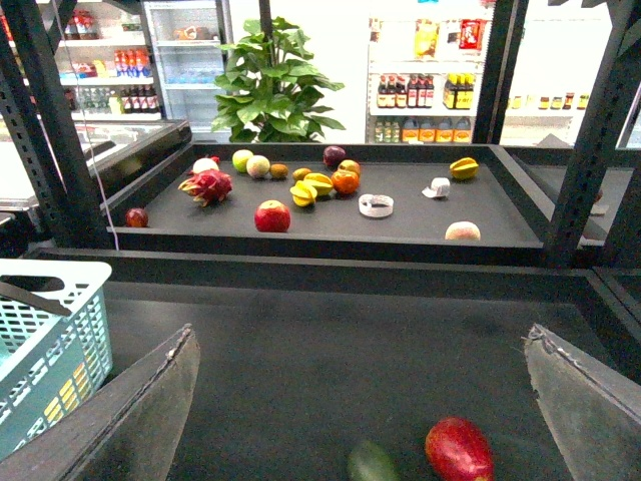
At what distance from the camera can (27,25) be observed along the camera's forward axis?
0.71 metres

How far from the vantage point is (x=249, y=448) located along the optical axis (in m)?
0.56

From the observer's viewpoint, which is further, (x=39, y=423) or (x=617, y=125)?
(x=617, y=125)

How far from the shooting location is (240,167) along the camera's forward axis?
1.42 metres

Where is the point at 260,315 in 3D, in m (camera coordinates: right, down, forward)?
(-0.119, 0.139, 0.791)

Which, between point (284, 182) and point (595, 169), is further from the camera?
point (284, 182)

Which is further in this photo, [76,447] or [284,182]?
[284,182]

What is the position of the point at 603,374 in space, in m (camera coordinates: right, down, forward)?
(0.055, 0.025, 0.077)

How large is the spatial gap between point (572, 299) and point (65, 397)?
89.0cm

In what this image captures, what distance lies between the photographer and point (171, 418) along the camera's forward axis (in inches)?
3.40

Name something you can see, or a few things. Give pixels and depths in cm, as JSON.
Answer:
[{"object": "basket", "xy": [45, 342], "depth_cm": 46.4}]

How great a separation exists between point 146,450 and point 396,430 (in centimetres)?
56.0

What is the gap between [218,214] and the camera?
3.769 feet

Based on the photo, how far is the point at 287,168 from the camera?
56.62 inches

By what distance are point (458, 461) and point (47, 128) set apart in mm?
946

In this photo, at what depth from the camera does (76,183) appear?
87.9 cm

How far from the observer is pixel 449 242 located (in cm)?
88.3

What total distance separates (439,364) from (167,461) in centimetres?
65.3
